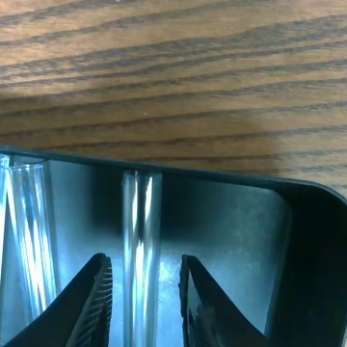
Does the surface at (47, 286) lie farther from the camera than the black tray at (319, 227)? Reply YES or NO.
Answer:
YES
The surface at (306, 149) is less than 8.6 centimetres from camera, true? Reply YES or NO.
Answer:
NO
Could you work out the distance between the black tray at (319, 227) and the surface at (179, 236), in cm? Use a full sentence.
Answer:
The distance of the black tray at (319, 227) from the surface at (179, 236) is about 5.9 centimetres.
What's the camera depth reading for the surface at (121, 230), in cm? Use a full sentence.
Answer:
The distance from the camera to the surface at (121, 230) is 14.8 centimetres.
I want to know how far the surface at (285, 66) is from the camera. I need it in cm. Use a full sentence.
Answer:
Relative to the camera, the surface at (285, 66) sits at a depth of 14.1 centimetres.
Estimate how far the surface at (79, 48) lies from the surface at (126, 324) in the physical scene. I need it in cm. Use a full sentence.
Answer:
The surface at (79, 48) lies at a distance from the surface at (126, 324) of about 13.4 centimetres.
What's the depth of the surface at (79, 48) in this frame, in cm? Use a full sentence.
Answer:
The photo places the surface at (79, 48) at a depth of 13.9 centimetres.
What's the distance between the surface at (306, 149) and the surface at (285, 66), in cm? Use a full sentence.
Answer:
The surface at (285, 66) lies at a distance from the surface at (306, 149) of about 3.7 centimetres.
